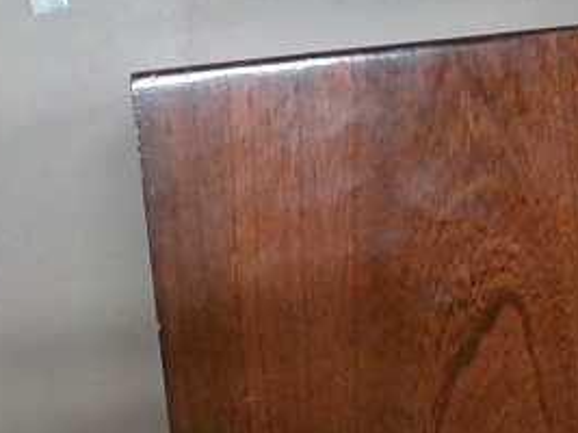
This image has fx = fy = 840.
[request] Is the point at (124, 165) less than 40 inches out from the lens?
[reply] yes
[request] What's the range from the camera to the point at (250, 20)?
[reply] 57.3 centimetres
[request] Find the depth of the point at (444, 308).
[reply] 39.2 centimetres
